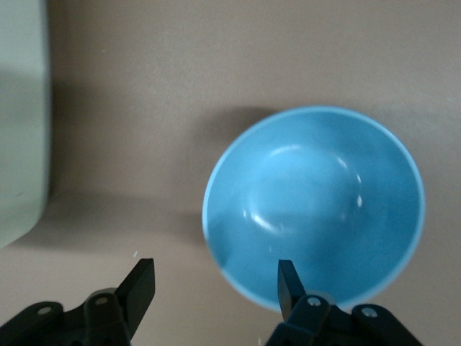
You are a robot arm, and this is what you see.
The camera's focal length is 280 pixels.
Work out how far left or right the blue bowl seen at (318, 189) is from the claw. [millimeters] Tell me briefly.
=> Looks like 78mm to the right.
Camera frame question: should the TCP go up or down to point at the blue bowl? Tell me briefly.
=> Up, in the image.
Distance of the blue bowl from the lens (millimeters)? Tell me briefly.
=> Somewhere near 221mm.
